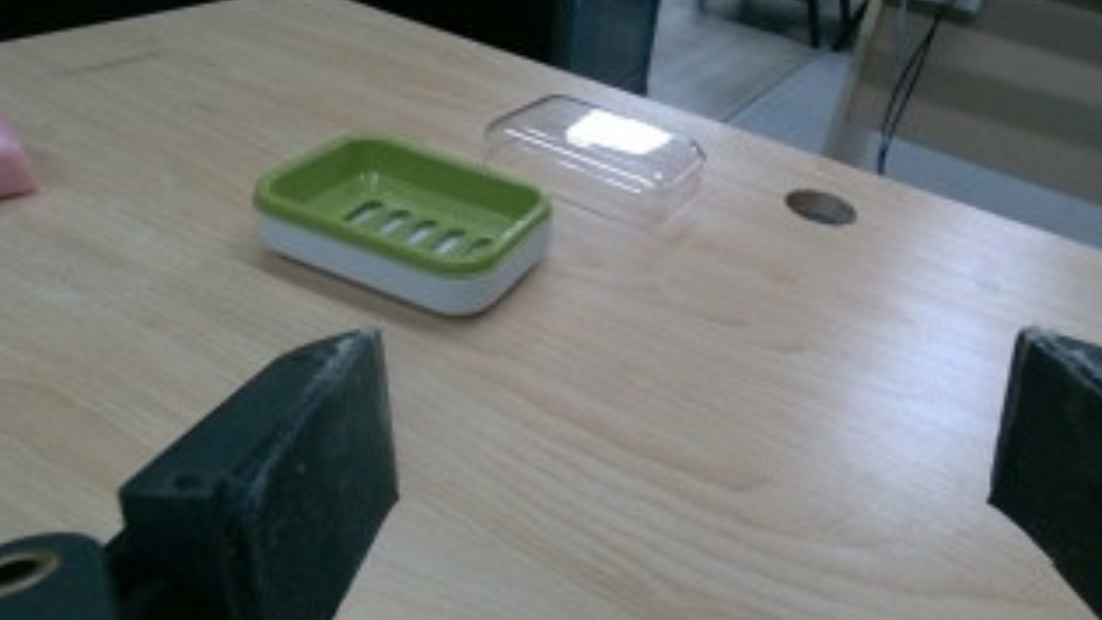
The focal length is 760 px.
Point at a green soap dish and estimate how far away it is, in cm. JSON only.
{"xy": [446, 232], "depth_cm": 39.6}
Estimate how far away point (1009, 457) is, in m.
0.098
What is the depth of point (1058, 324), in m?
0.435
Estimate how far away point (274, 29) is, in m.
0.644
